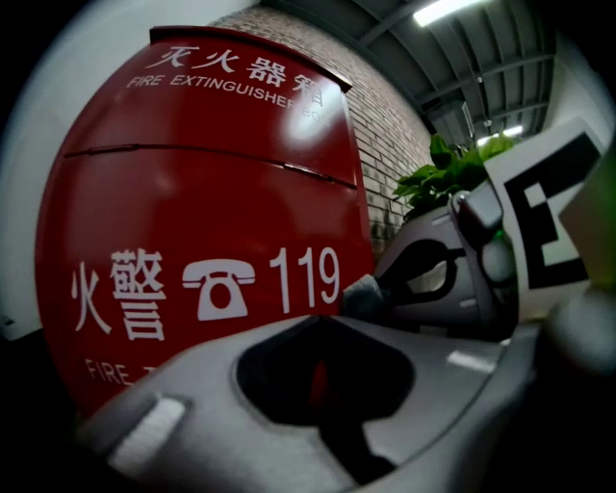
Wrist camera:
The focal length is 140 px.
The distance separating the brick wall @ [385, 125] and the cloth @ [365, 298] is roughly 106.2 centimetres.
Between point [184, 298] and the brick wall @ [385, 125], the object deeper in the scene is the brick wall @ [385, 125].
As far as I can tell, the red fire extinguisher box @ [213, 183] is 8.5 centimetres from the camera.
